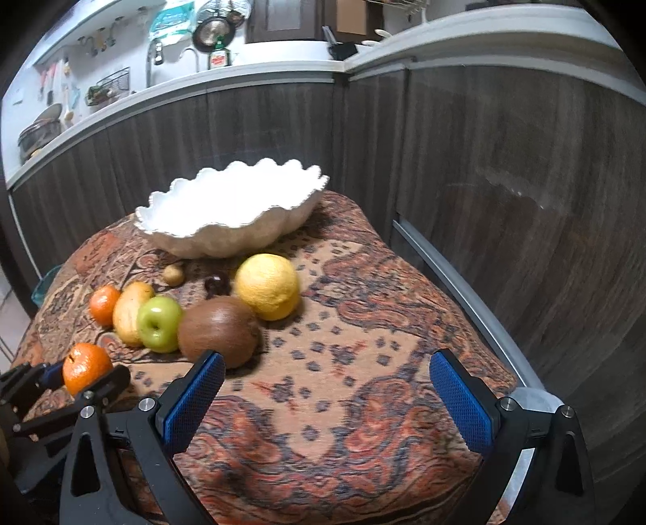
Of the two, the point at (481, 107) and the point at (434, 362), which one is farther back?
the point at (481, 107)
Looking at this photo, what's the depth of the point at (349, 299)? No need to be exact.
9 inches
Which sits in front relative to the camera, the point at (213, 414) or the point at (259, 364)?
the point at (213, 414)
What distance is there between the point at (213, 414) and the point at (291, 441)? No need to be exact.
2 inches
